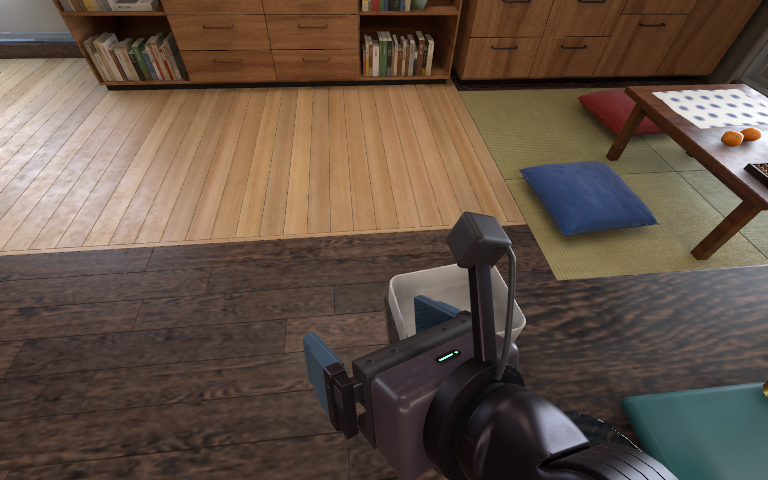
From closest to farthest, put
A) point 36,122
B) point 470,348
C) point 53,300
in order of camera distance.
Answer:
point 470,348
point 53,300
point 36,122

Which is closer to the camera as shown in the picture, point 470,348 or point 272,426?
point 470,348

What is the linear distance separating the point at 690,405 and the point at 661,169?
195.0cm

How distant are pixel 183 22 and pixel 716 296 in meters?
2.406

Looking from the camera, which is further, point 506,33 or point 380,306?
point 506,33

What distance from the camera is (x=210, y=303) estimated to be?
122.2 cm

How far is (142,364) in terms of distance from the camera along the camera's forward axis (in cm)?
107.7

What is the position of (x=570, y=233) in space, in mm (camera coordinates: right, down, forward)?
(732, -25, 1412)

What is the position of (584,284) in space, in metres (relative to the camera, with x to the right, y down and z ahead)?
(0.229, 0.051, 0.410)

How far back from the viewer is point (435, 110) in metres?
2.142

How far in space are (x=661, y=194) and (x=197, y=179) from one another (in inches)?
84.88

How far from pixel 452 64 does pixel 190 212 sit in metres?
1.926

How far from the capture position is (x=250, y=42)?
2.011m

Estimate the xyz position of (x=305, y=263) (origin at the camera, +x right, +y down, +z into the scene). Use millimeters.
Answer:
(-294, 88, 1349)

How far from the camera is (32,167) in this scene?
65.88 inches

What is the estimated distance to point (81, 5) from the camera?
6.007 feet

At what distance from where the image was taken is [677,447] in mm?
289

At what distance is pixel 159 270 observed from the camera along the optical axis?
51.47 inches

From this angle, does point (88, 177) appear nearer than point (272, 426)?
No

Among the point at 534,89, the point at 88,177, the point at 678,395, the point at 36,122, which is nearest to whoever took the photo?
the point at 678,395

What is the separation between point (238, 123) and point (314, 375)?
2023 millimetres

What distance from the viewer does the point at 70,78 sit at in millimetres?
2268

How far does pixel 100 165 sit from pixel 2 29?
1691mm
